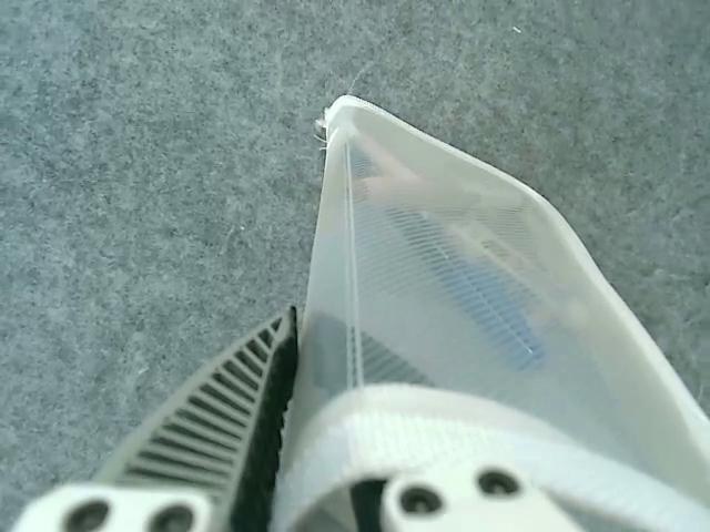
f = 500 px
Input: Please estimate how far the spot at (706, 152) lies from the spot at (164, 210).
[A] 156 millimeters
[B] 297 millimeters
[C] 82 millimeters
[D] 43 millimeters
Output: B
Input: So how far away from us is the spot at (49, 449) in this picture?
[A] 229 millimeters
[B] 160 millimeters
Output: A
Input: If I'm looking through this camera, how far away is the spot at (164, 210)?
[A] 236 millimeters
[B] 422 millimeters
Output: A
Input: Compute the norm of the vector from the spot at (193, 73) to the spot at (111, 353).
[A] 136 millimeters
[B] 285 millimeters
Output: A
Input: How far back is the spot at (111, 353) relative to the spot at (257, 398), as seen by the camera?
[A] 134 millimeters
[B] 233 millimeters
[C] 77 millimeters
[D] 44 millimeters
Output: A
